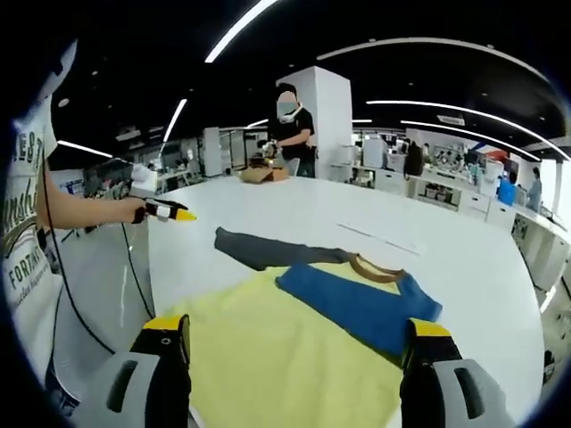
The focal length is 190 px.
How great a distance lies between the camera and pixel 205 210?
0.820m

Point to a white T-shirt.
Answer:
(32, 226)

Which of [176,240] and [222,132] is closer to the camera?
[176,240]

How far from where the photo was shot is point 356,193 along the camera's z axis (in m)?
0.962

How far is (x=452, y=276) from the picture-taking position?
0.315m

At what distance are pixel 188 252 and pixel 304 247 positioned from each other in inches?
12.85

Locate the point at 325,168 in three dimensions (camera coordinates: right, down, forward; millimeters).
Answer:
(513, -1014, 2904)

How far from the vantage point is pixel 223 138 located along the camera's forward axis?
5.091 meters

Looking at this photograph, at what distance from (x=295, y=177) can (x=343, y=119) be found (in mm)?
2362

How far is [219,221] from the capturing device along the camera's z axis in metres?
0.681

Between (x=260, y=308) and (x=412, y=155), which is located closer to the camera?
(x=260, y=308)

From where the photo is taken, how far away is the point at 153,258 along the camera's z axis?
17.87 inches

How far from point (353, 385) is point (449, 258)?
42.8cm

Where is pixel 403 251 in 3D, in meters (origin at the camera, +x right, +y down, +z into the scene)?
(0.293, 0.053, 0.440)

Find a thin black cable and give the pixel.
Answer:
(74, 308)

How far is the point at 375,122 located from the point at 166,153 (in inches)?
255.70

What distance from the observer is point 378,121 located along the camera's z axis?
472.0 cm

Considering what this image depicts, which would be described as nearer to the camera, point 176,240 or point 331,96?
point 176,240

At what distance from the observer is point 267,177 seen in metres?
1.359
